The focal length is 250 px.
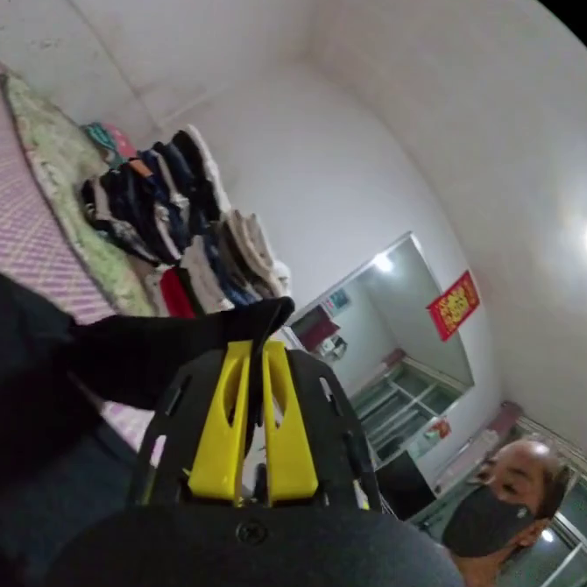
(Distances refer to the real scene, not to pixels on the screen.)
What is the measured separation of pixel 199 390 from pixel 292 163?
195.9 centimetres

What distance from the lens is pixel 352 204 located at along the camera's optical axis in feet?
6.04

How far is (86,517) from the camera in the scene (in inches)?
4.55

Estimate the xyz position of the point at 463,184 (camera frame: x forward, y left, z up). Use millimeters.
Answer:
(1606, -1315, 891)

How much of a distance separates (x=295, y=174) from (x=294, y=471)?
1.95m

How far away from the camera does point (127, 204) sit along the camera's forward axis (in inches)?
22.81

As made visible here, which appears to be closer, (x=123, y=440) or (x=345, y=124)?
(x=123, y=440)

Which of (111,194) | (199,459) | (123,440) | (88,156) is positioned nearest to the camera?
(199,459)

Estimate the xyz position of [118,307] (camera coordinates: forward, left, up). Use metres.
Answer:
(0.472, 0.392, -0.018)

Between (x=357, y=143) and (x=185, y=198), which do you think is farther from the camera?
(x=357, y=143)

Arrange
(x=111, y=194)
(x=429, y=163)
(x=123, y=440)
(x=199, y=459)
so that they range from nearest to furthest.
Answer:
(x=199, y=459) → (x=123, y=440) → (x=111, y=194) → (x=429, y=163)

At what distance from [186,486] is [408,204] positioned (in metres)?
2.25

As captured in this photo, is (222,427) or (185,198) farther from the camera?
(185,198)

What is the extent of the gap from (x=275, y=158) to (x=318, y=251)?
2.530 feet

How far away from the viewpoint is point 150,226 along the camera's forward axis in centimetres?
68.0

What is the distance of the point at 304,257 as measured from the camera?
6.050ft

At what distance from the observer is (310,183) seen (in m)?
1.79

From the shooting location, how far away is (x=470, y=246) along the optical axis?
1953 millimetres

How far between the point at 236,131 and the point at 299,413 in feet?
6.94

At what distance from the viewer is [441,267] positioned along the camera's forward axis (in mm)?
2021

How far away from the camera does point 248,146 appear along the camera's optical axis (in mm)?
1710

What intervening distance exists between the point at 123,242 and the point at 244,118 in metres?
1.62

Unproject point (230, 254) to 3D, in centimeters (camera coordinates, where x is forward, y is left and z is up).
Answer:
(61.3, 15.5, 10.1)
